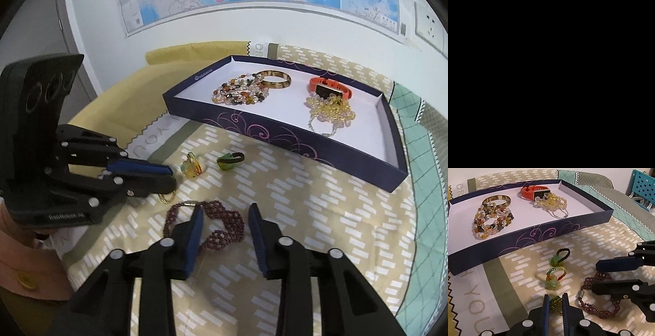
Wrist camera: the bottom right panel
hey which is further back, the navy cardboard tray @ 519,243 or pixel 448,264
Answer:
The navy cardboard tray @ 519,243
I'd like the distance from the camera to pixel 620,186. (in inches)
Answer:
27.3 inches
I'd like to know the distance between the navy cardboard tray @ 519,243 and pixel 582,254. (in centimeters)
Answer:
8.6 centimeters
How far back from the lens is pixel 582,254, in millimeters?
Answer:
181 millimeters
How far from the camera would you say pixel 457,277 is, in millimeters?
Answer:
126 millimeters
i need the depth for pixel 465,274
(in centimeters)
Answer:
13.1 centimeters
